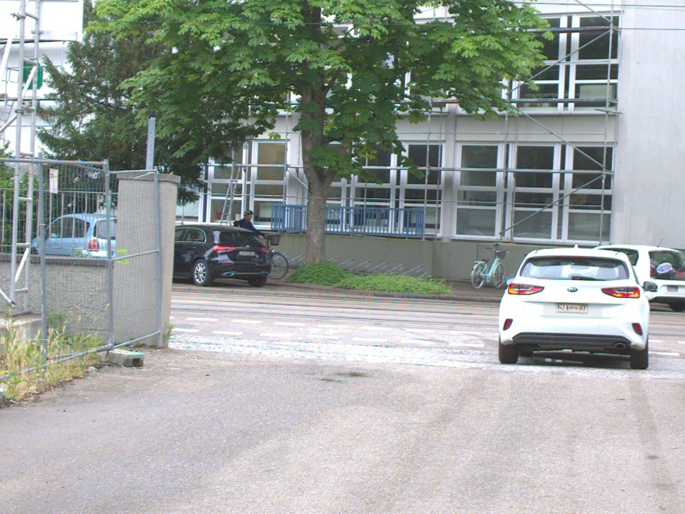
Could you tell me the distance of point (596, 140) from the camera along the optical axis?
44046mm

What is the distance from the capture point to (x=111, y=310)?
1717 cm

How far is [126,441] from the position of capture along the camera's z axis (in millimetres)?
10490

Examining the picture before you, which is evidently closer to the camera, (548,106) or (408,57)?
(408,57)

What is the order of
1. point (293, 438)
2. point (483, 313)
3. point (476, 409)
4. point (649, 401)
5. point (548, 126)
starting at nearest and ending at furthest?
point (293, 438), point (476, 409), point (649, 401), point (483, 313), point (548, 126)

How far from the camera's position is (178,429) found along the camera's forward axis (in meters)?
11.1

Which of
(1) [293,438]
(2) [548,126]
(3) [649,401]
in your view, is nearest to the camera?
(1) [293,438]

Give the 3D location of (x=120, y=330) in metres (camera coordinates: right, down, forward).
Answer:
(-2.48, 0.82, 17.07)

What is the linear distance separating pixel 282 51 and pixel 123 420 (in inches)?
930

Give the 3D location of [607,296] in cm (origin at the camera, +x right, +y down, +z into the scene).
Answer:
(310, 46, 1796)

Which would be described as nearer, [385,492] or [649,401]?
[385,492]

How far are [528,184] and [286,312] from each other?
67.5 ft

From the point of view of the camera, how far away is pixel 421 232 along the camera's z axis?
45287mm

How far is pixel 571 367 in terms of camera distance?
58.6 ft

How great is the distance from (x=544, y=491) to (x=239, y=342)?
10.5 meters

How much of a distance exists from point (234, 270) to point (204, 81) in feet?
16.7

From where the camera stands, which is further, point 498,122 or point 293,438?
point 498,122

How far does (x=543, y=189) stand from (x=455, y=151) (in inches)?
122

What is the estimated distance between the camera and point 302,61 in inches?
1444

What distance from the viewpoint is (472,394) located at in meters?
14.0

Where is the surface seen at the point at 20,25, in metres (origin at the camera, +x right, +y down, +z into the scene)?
(-3.60, -2.57, 17.01)

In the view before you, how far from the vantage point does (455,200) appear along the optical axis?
153 feet

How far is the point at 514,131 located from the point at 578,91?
2241 mm
